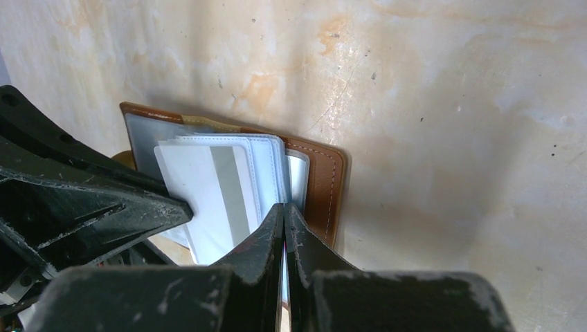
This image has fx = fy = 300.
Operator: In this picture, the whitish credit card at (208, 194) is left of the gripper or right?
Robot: My answer: left.
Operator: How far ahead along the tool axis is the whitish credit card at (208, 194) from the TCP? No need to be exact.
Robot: 2 centimeters more.
